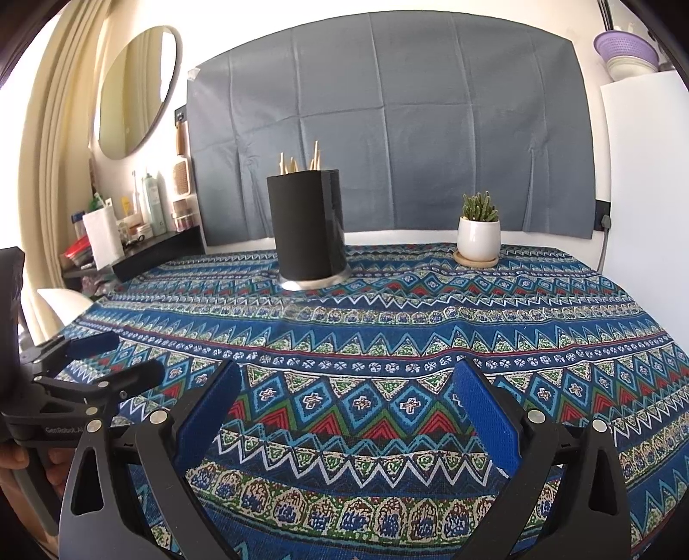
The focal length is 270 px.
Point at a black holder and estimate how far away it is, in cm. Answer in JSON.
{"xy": [305, 199], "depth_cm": 33.6}
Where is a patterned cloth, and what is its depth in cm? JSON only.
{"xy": [348, 448], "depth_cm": 14.3}
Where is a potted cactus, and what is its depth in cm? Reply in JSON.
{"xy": [479, 224], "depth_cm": 37.4}
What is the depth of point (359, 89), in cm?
50.4
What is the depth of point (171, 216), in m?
0.690
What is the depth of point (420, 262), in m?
0.430
